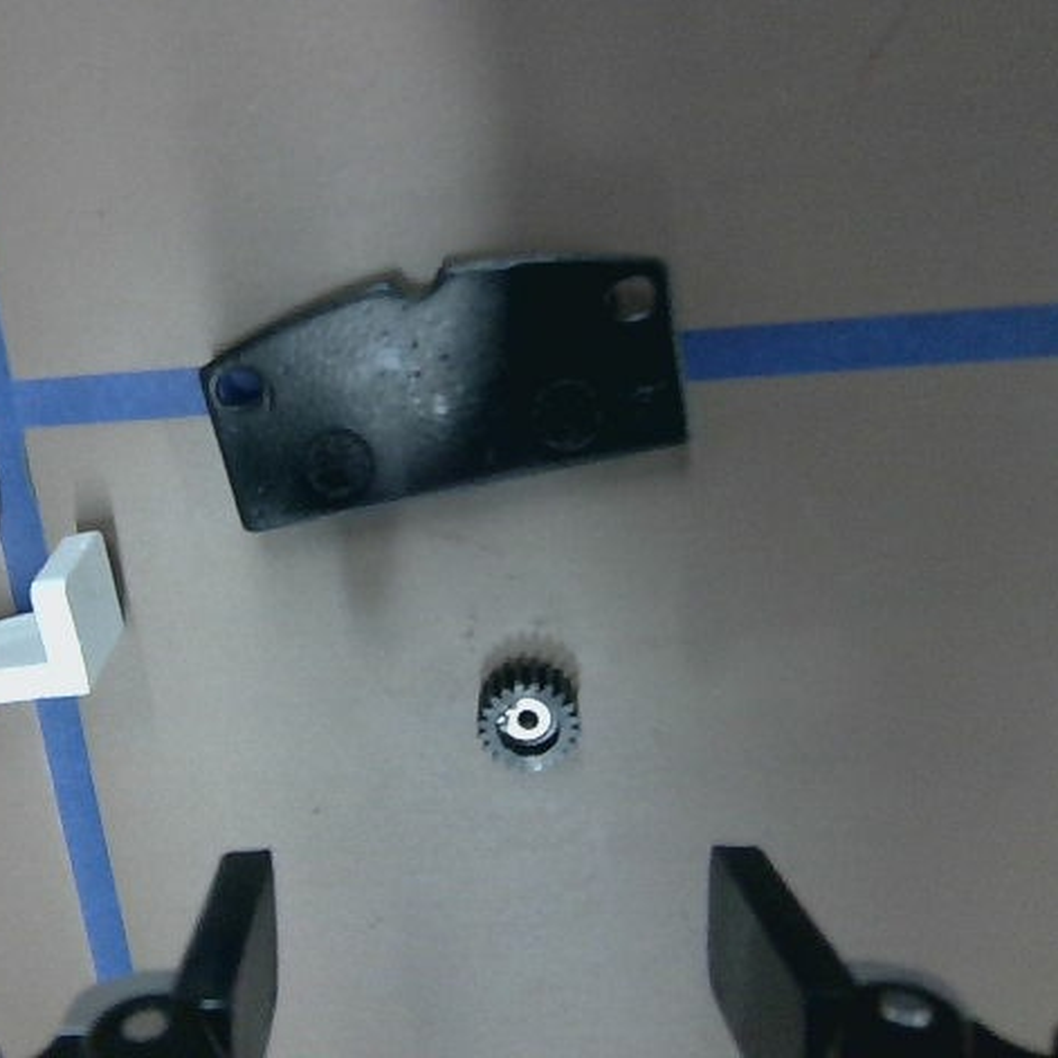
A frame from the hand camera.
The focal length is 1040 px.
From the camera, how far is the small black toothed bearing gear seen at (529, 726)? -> About 222 mm from the camera.
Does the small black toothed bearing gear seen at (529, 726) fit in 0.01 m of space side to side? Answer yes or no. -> No.
